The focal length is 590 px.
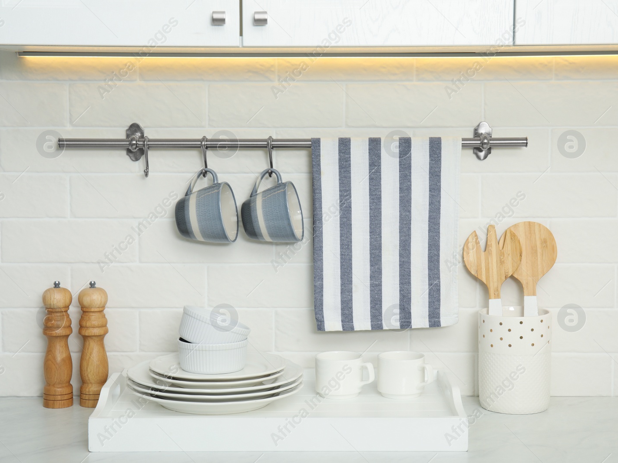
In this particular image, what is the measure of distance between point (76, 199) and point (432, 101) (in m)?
0.74

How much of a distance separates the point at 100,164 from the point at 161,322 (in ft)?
1.11

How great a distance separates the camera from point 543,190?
117 cm

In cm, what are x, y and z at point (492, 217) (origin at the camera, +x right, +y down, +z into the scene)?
(37, -3, 117)

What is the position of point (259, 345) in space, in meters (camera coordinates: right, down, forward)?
(-0.10, 0.23, 1.19)

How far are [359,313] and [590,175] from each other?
1.75 ft

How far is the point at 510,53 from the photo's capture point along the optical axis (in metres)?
1.14

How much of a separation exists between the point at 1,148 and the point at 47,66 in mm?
188

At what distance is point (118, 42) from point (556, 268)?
911 millimetres

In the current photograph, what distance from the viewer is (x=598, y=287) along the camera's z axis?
117 centimetres

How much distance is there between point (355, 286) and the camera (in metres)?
1.15

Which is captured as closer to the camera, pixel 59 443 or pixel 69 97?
pixel 59 443

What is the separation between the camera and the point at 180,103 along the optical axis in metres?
1.17

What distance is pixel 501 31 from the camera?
0.93 meters

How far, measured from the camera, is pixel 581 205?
116 cm

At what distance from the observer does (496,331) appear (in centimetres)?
106

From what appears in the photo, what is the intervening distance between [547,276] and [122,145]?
88 centimetres

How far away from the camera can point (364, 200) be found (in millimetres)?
1138

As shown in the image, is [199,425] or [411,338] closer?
[199,425]

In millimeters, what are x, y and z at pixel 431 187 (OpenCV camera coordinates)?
(237, -85, 1135)
